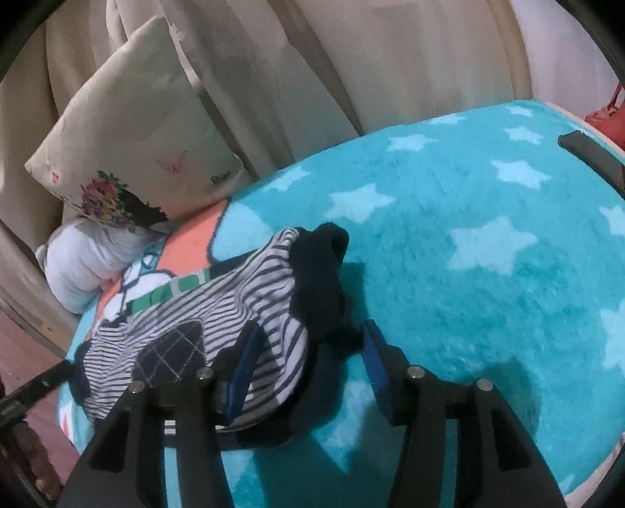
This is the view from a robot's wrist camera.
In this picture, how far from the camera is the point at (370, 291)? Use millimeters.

138 millimeters

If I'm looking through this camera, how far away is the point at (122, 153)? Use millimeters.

197 millimeters

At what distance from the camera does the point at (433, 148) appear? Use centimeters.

20.3 centimeters

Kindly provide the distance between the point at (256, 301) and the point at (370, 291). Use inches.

2.6 inches

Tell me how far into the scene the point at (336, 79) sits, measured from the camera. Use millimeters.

241 millimeters

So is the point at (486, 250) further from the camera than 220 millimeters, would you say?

No

